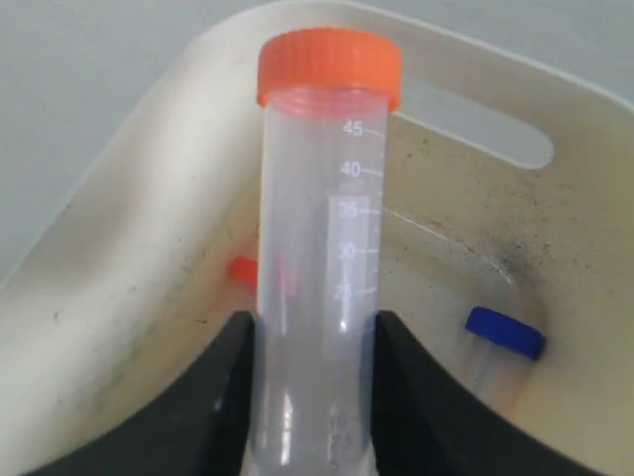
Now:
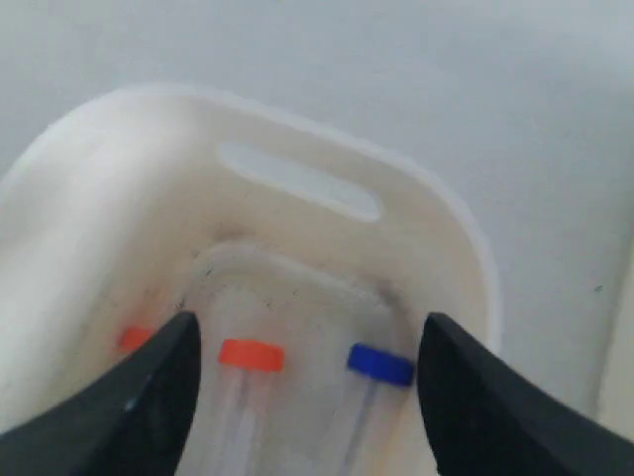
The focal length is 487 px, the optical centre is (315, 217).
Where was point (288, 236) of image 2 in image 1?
[415, 185]
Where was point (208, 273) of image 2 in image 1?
hidden
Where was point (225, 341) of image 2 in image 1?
hidden
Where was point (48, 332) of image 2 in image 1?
[174, 247]
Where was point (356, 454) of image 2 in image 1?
hidden
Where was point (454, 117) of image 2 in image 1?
[605, 79]
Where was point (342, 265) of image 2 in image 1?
[466, 224]
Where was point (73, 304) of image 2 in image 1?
[199, 224]
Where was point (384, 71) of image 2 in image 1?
[529, 24]
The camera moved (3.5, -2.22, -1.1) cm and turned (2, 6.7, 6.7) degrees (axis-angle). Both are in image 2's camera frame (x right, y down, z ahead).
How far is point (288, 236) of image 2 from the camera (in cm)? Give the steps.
In image 1: (415, 185)
Lens distortion: small
Corrected for the turn = (415, 185) rotated by (-2, -6.7, -6.7) degrees = (353, 194)
Disparity in x = 353 − 288 = 65 px
Pixels from centre = 353 − 315 = 38 px
Depth = (focal length × move right − pixels from centre × move ahead) ÷ disparity = (487 × 3.5 − 38 × (-1.1)) ÷ 65 = (1704.5 − (-41.8)) ÷ 65 = 1746.3 ÷ 65 = 26.9 cm
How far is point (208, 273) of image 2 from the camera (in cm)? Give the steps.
In image 1: hidden, so can't triangulate
Estimated depth ≈ 31.0 cm
